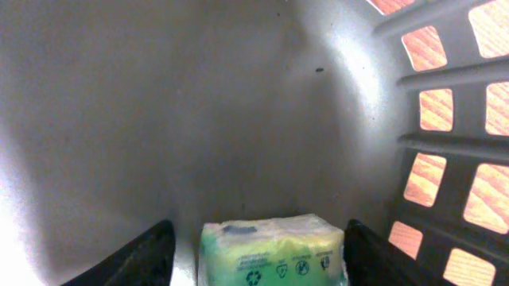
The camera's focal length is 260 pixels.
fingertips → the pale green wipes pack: 2.0 centimetres
